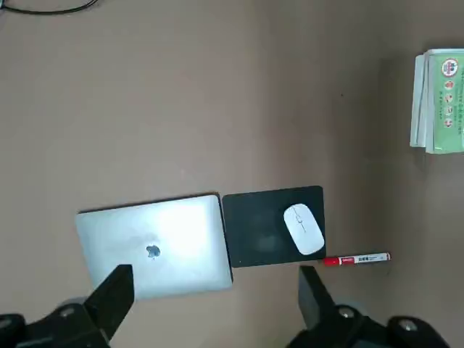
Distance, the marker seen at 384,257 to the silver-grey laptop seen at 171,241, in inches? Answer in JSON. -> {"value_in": 17.8}
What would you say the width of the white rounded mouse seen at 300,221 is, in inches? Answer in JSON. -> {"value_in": 2.3}
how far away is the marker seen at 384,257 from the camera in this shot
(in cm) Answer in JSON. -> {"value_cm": 59.4}
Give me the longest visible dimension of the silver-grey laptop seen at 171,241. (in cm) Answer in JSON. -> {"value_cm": 30.1}
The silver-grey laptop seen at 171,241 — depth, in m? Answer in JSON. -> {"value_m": 0.589}
